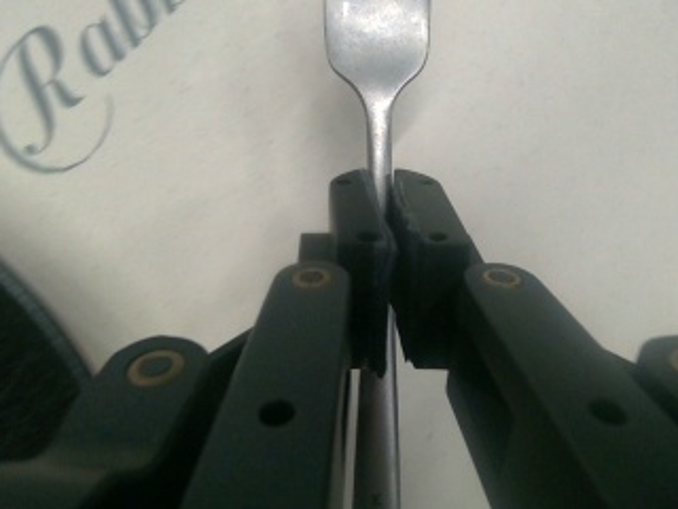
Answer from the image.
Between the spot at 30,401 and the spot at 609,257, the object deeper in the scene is the spot at 609,257.
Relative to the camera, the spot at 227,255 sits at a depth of 129 mm.
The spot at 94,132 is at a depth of 123 mm.
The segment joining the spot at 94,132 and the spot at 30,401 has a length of 68 mm.
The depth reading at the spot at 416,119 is 137 mm.
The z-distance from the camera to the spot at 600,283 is 146 mm.
